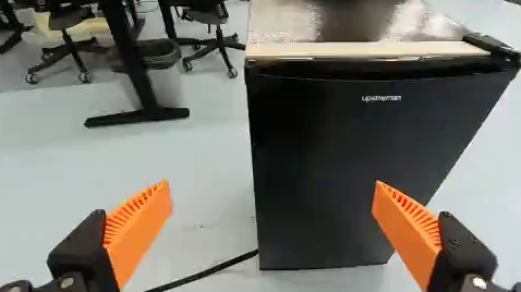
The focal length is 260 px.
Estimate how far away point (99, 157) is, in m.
1.301
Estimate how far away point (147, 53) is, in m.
1.309
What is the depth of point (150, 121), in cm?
151.6
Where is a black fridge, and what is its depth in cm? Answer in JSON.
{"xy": [371, 89], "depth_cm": 44.1}
